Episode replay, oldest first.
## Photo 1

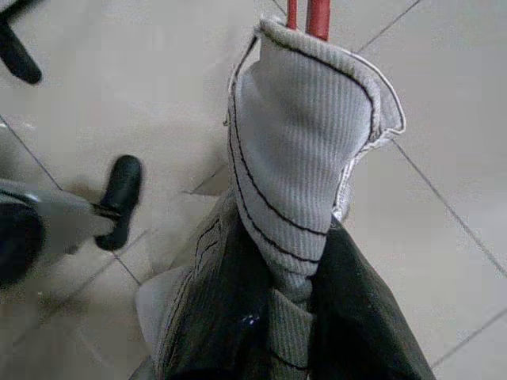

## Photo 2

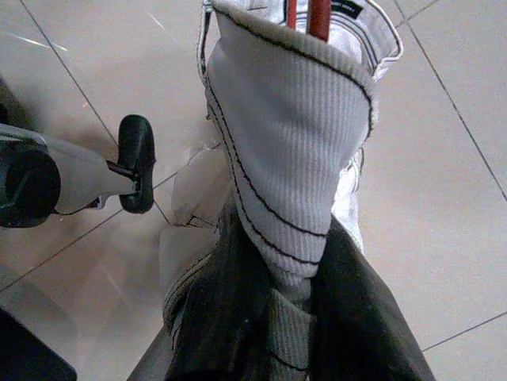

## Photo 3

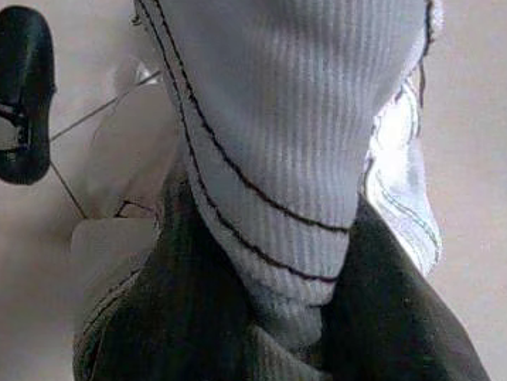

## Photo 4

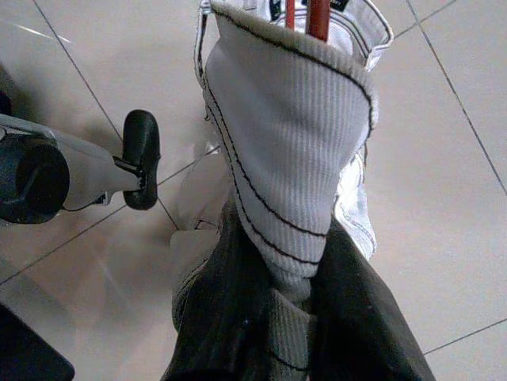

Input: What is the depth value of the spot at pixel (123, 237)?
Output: Roughly 0.664 meters from the viewpoint.
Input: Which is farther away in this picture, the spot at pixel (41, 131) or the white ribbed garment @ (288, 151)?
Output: The spot at pixel (41, 131) is farther.
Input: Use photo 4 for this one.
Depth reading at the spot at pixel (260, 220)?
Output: It's roughly 0.062 meters from the lens.
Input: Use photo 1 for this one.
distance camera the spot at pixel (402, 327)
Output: About 0.058 meters.
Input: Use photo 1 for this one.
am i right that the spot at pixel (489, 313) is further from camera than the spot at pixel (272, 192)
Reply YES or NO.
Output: YES
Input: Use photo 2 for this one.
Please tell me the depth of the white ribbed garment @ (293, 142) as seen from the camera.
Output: It's about 0.056 meters away.
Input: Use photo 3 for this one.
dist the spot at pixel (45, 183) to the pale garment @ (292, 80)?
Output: 0.634 meters
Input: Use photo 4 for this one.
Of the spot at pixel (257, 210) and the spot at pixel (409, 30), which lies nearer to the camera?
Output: The spot at pixel (257, 210) sits closer.
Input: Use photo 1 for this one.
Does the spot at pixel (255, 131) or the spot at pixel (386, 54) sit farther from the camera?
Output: The farther one is the spot at pixel (386, 54).
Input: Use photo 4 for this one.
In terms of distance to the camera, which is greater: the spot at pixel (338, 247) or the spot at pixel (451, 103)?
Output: The spot at pixel (451, 103) is the farther one.
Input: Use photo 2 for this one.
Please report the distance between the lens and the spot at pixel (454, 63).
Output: Maybe 0.558 meters.
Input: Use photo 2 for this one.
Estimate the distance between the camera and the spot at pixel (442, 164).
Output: Close to 0.596 meters.
